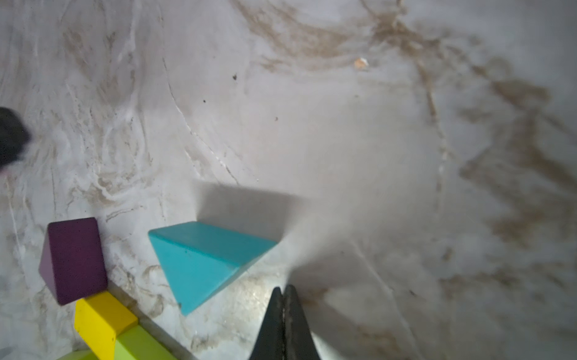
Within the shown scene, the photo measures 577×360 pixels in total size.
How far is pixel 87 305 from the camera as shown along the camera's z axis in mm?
152

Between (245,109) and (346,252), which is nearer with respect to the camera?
(346,252)

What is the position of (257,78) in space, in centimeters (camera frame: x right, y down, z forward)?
(-1.6, -4.8, 10.4)

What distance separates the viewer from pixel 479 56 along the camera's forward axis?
68mm

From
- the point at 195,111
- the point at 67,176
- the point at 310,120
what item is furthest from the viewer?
the point at 67,176

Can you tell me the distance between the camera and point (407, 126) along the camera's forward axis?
0.08 meters

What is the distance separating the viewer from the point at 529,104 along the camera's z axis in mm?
63

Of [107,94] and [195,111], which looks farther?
[107,94]

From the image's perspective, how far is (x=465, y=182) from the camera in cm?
7.0

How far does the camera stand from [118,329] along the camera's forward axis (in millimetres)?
137

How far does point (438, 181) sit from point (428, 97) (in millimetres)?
28

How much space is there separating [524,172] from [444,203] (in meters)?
0.02

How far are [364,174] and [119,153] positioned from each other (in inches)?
7.13

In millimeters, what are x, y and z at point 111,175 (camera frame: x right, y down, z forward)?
(-144, -4, 165)

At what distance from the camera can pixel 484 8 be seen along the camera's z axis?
0.222 ft

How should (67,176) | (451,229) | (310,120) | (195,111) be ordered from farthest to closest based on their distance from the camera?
1. (67,176)
2. (195,111)
3. (310,120)
4. (451,229)

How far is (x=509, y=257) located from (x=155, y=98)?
0.627ft

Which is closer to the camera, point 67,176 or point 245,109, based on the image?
point 245,109

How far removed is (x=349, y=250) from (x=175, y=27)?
15.9 cm

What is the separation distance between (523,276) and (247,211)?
10.2 cm

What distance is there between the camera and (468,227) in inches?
2.73

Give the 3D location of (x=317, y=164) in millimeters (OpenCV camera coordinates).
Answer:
(12, -6, 91)

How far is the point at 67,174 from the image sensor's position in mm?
199
